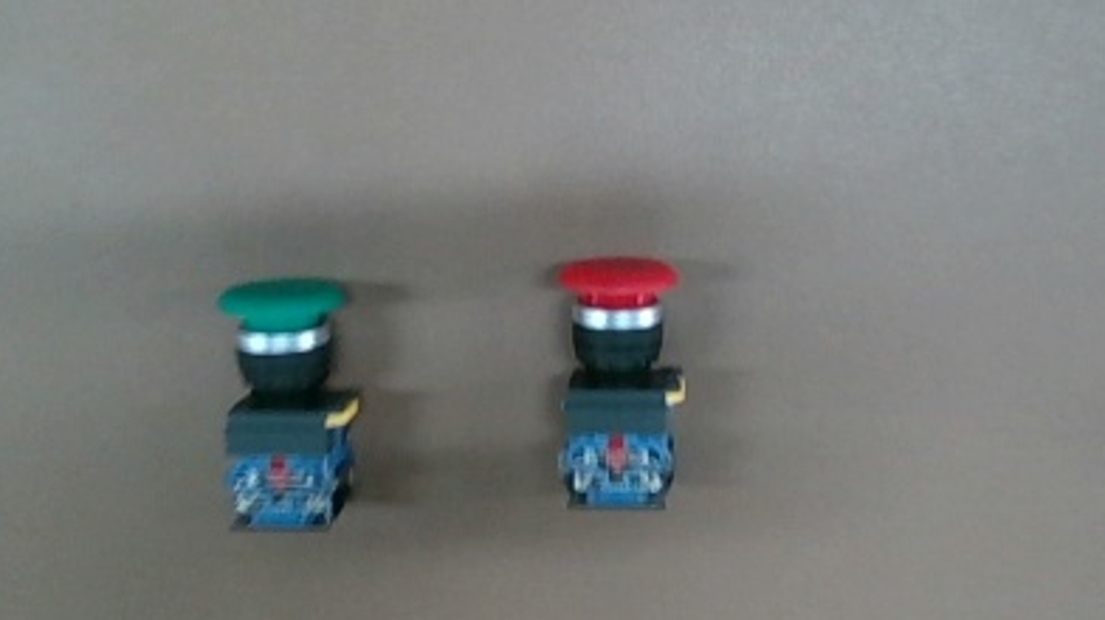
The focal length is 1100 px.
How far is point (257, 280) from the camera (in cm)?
37.5
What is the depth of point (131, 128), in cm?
36.5
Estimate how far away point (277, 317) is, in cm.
35.2
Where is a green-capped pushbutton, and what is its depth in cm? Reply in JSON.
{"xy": [286, 331], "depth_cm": 35.5}
